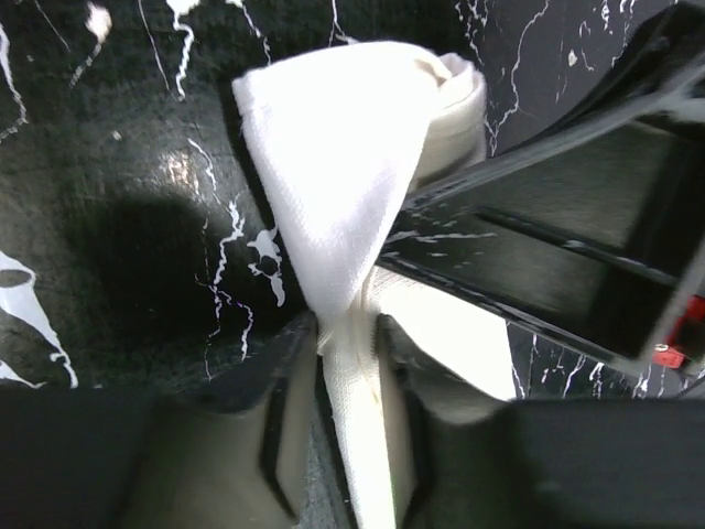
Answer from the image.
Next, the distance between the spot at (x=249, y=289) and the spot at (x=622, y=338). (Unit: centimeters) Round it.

11

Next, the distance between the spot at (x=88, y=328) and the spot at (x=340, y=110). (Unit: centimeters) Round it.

9

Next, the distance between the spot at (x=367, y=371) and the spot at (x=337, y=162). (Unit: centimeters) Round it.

8

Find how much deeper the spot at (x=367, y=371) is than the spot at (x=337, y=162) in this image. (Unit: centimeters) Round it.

3

